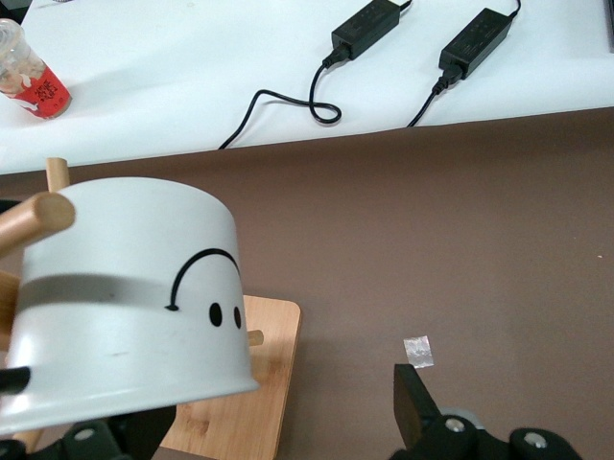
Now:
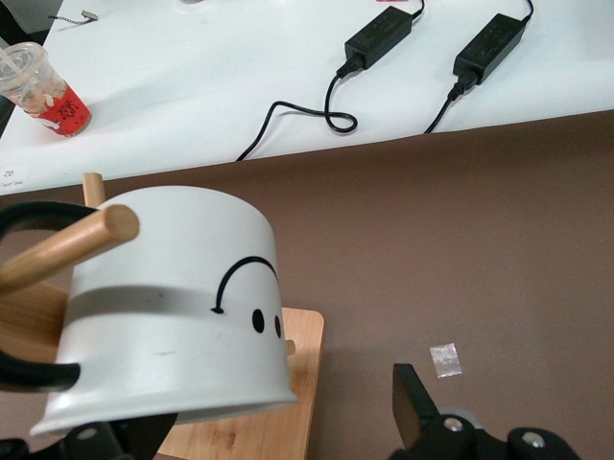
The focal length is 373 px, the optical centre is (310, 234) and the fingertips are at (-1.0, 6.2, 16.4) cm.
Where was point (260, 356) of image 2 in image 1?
[218, 349]
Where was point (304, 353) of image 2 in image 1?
[279, 343]
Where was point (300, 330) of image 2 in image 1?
[276, 320]
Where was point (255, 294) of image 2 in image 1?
[214, 287]
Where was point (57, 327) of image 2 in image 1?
[9, 314]
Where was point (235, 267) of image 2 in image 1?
[193, 260]
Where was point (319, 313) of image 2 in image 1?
[296, 304]
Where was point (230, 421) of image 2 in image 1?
[204, 408]
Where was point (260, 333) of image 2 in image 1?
[218, 326]
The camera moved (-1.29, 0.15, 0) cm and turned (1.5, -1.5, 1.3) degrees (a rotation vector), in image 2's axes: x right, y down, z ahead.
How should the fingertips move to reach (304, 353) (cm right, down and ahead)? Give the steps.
Match in image 1: (279, 343)
Lens distortion: small
With the camera's turn undone = (279, 343) rotated by (-1.5, 1.5, -1.3) degrees = (291, 354)
Parallax in x = 291 - 304 = -13 px
Pixels from centre = 291 - 310 = -19 px
Depth = (focal length × move right - pixels from centre × move ahead) / parallax = (373 × (-1.29) - (-19) × 0) / (-13) = (-481.17 - 0) / (-13) = -481.17 / (-13) = 37.0 cm
Right of the camera = (x - centre x) × depth / focal length = (304 - 310) × 37.0 / 373 = -0.6 cm
Down from the camera = (y - centre y) × depth / focal length = (353 - 234) × 37.0 / 373 = 11.8 cm
From the fingertips = (right, down, depth) - fingertips = (-0.6, 11.8, 37.0) - (-1.0, 6.2, 16.4) = (0.4, 5.6, 20.6) cm
Would closing now pinch that exact spot? no
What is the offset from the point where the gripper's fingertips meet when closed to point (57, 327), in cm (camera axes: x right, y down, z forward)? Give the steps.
Match in image 1: (9, 314)
Lens distortion: small
With the camera's turn undone = (9, 314) rotated by (-1.5, 1.5, -1.3) degrees = (25, 329)
Parallax in x = 25 - 57 = -32 px
Pixels from centre = 25 - 310 = -285 px
Depth = (focal length × move right - pixels from centre × move ahead) / parallax = (373 × (-1.29) - (-285) × 0) / (-32) = (-481.17 - 0) / (-32) = -481.17 / (-32) = 15.0 cm
Right of the camera = (x - centre x) × depth / focal length = (57 - 310) × 15.0 / 373 = -10.2 cm
Down from the camera = (y - centre y) × depth / focal length = (327 - 234) × 15.0 / 373 = 3.7 cm
From the fingertips = (right, down, depth) - fingertips = (-10.2, 3.7, 15.0) - (-1.0, 6.2, 16.4) = (-9.2, -2.5, -1.4) cm
Would closing now pinch that exact spot? no
